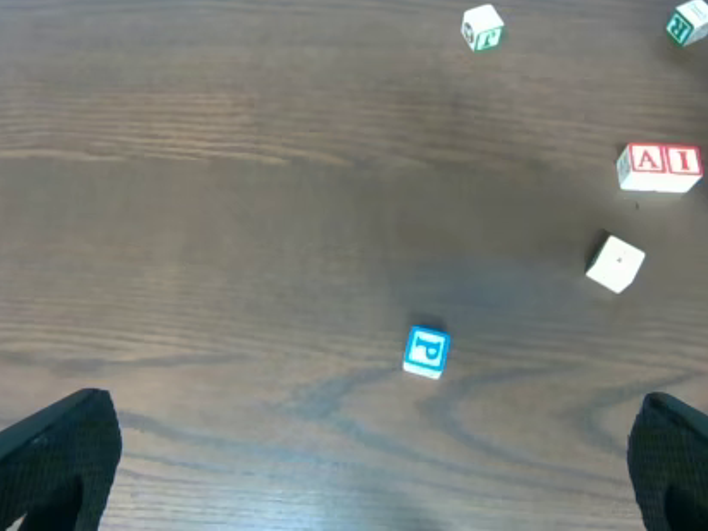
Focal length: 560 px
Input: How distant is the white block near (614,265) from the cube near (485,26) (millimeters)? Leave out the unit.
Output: 264
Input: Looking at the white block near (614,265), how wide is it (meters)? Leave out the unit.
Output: 0.032
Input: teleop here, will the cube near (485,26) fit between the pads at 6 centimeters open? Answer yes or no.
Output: yes
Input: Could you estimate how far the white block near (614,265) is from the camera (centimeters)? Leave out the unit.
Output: 44.2
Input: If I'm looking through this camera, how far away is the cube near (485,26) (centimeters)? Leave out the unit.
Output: 55.0
